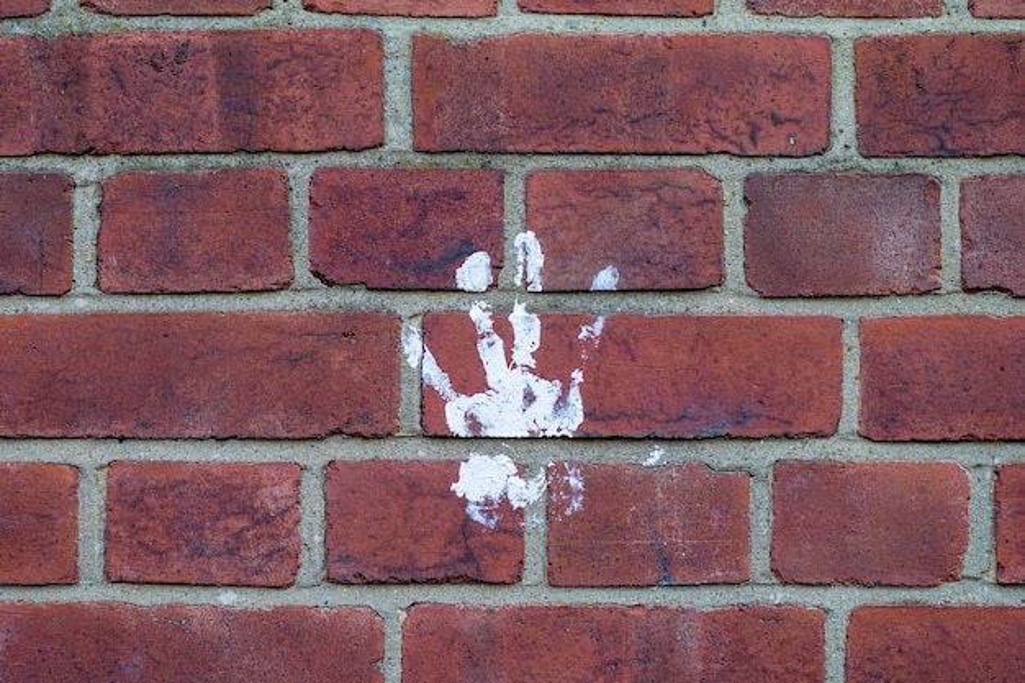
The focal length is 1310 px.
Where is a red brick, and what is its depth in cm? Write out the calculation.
Location: (623, 94)
Edges: (413, 94), (829, 94)
Apparent size = 829 − 413 = 416 px
Actual size ≈ 21.5 cm
Depth = focal length × actual size ÷ apparent size = 1310 × 21.5 ÷ 416 = 67.7 cm
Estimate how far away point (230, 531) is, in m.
0.675
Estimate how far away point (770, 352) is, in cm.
67.5
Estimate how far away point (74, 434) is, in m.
0.676
